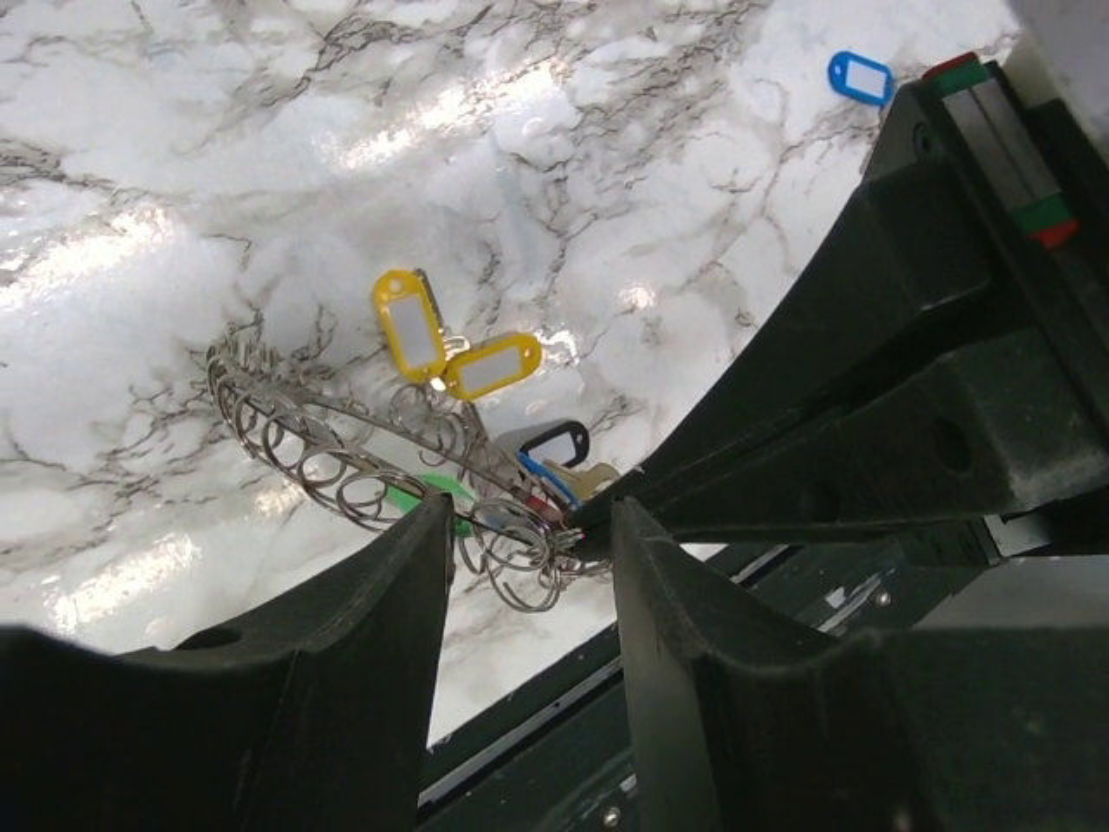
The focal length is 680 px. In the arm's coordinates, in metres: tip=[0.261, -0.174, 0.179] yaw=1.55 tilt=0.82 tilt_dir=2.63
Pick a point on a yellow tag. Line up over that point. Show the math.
Yellow tag: pixel (503, 359)
Spot straight below the gripper: (374, 408)
Offset right in the image ≈ 0.060 m
Offset up in the image ≈ 0.018 m
Image right, in the arm's axes = (cos(yaw), sin(yaw)) = (cos(1.55), sin(1.55)) = (0.021, 1.000)
Image up, in the arm's axes = (-sin(yaw), cos(yaw)) = (-1.000, 0.021)
Move = offset right × image right + offset up × image up = 0.060 × (0.021, 1.000) + 0.018 × (-1.000, 0.021) = (-0.017, 0.060) m
Target = tip + move = (0.261, -0.174) + (-0.017, 0.060) = (0.244, -0.114) m
Distance to move = √((-0.017)² + 0.060²) = 0.062 m
Already lined up (within 0.02 m)? 0.062 ≥ 0.02, so no
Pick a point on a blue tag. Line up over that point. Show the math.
Blue tag: pixel (856, 77)
Spot straight below the gripper: (374, 408)
Offset right in the image ≈ 0.274 m
Offset up in the image ≈ 0.170 m
Image right, in the arm's axes = (cos(yaw), sin(yaw)) = (cos(1.55), sin(1.55)) = (0.021, 1.000)
Image up, in the arm's axes = (-sin(yaw), cos(yaw)) = (-1.000, 0.021)
Move = offset right × image right + offset up × image up = 0.274 × (0.021, 1.000) + 0.170 × (-1.000, 0.021) = (-0.164, 0.278) m
Target = tip + move = (0.261, -0.174) + (-0.164, 0.278) = (0.097, 0.104) m
Distance to move = √((-0.164)² + 0.278²) = 0.323 m
Already lined up (within 0.02 m)? 0.323 ≥ 0.02, so no
